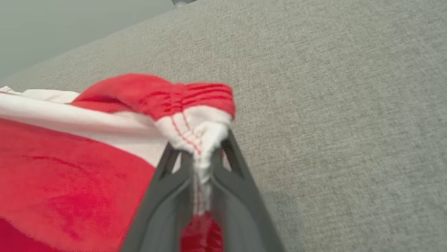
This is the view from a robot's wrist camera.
Operator: As seen in the photo, which lies farther from the camera: the spot at pixel (349, 37) or the spot at pixel (58, 79)? Answer in a sentence.
Robot: It's the spot at pixel (58, 79).
Operator: As seen in the photo, which lies farther from the camera: the spot at pixel (262, 76) or the spot at pixel (341, 119)? Answer in a sentence.
Robot: It's the spot at pixel (262, 76).
Operator: As seen in the photo, which lies farther from the camera: the spot at pixel (303, 90) or the spot at pixel (207, 61)? Answer in a sentence.
Robot: It's the spot at pixel (207, 61).
Operator: What's the range from the camera to the spot at pixel (264, 76)? Tell me briefly.
Robot: 19.7 cm from the camera.
